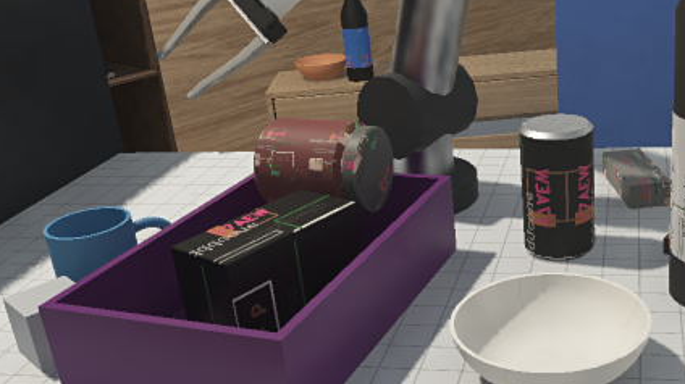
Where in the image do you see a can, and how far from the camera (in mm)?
(558, 186), 733 mm

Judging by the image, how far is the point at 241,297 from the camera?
0.629 metres

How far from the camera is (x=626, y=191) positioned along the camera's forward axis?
0.856 meters

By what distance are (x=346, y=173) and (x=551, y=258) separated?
20.1cm

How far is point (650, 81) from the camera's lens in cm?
184.4

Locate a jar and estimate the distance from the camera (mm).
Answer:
[325,160], 746 mm

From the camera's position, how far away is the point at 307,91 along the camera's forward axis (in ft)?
8.041

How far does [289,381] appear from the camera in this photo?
55.8 centimetres

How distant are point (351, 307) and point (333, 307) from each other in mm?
27

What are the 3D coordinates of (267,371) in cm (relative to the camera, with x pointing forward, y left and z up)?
(56.1, 4.8, -11.7)

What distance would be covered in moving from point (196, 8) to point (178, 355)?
709mm

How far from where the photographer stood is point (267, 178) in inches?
30.56

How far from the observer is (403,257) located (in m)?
0.704

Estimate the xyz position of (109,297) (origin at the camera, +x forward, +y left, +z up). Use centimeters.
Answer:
(69.0, 17.8, -8.2)

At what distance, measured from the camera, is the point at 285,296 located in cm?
66.0
